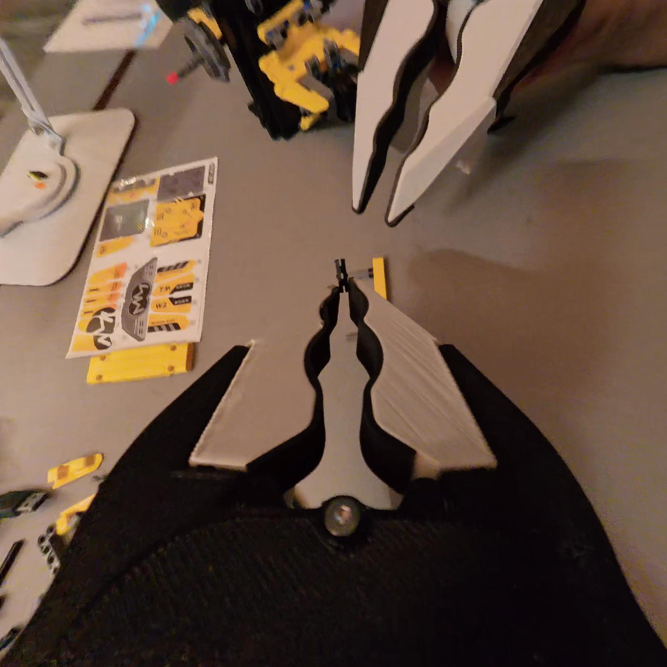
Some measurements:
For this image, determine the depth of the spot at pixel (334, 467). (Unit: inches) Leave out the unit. 8.0
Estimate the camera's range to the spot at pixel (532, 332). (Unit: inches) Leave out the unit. 7.7
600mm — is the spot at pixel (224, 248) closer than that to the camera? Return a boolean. true
